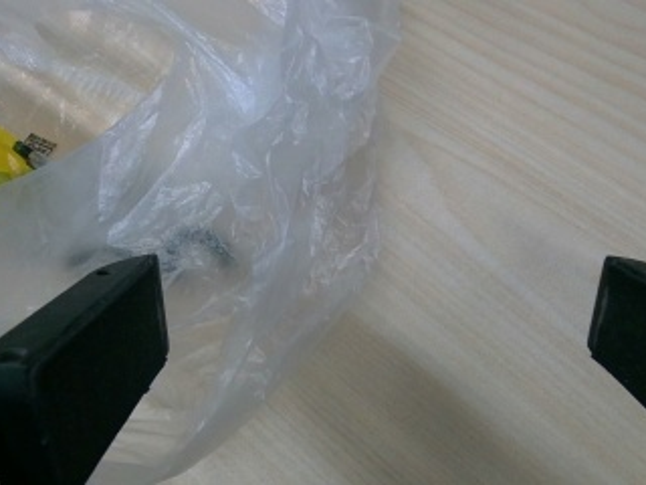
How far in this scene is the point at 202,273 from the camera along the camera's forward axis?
0.161 m

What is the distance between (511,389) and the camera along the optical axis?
14.5 centimetres

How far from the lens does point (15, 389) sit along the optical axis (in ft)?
0.181

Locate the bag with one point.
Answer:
(214, 182)

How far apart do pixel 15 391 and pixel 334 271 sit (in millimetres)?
112

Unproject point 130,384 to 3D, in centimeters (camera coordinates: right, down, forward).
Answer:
(-3.4, 2.5, 7.8)

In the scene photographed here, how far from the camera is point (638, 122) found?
168 mm

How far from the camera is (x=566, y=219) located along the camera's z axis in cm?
15.9

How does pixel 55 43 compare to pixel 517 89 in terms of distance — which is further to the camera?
pixel 55 43

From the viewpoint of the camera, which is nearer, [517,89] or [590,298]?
[590,298]

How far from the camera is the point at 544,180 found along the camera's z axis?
165 millimetres

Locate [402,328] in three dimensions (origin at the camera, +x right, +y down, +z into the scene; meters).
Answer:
(0.028, 0.030, 0.154)

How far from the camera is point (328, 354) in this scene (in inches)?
6.07

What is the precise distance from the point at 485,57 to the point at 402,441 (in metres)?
0.156

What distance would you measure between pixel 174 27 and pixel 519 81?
0.153 m

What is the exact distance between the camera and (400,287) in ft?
0.520

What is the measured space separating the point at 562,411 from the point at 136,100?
0.206m

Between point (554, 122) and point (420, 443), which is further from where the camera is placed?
point (554, 122)
